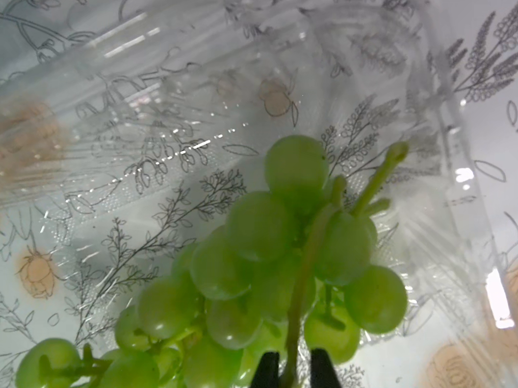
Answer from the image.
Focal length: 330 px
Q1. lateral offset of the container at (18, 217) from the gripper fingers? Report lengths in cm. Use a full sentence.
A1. To be in line with the container, the fingertips should slide 11.8cm to the left.

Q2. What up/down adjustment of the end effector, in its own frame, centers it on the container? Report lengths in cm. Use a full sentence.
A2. On the wrist cam picture, the container is away from where the fingers aim, vertically, by 1.2cm up.

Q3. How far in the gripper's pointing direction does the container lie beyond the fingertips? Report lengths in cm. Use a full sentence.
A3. Looking down the gripper's axis, the fingertips are behind the container by 5.7cm.

